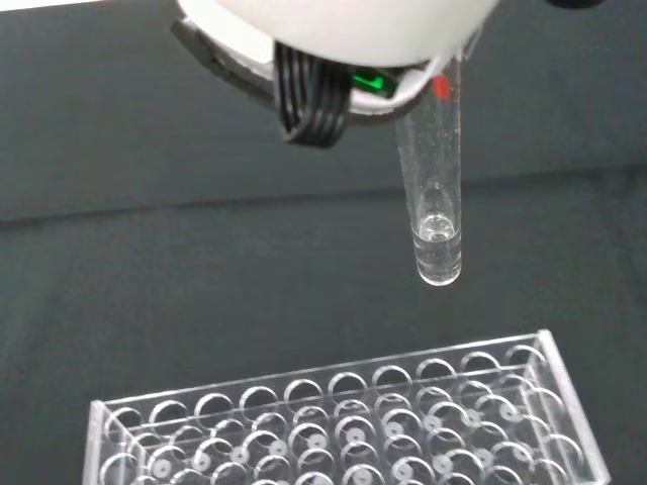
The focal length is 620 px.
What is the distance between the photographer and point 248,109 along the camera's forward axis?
585 millimetres

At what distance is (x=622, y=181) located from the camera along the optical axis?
49.1 cm

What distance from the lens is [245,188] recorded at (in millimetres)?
523

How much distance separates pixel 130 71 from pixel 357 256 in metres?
0.337

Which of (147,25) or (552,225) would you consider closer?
(552,225)

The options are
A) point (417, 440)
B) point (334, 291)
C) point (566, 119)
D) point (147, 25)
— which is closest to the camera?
point (417, 440)

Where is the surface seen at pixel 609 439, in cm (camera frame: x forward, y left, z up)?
(36.9, -16.7, -11.6)

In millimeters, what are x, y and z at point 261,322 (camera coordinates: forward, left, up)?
(439, 46, -57)

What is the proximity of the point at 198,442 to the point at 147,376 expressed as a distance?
2.62 inches

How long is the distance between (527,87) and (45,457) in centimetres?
48.8

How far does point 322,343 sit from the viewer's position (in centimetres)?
42.5

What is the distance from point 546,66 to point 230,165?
1.016 ft

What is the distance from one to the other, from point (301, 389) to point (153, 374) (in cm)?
11.0

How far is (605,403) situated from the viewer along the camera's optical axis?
38.2cm

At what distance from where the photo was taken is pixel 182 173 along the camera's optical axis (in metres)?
0.540

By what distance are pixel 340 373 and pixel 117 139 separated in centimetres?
33.0

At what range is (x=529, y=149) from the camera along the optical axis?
0.521 meters

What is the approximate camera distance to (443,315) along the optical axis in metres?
0.430

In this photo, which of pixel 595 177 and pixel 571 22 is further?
pixel 571 22

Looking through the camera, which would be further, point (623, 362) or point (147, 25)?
point (147, 25)

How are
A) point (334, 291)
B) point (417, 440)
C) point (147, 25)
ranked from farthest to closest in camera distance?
point (147, 25)
point (334, 291)
point (417, 440)

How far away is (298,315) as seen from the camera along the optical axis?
44.0cm

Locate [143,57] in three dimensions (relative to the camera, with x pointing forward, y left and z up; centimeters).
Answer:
(65.1, 19.2, 19.5)
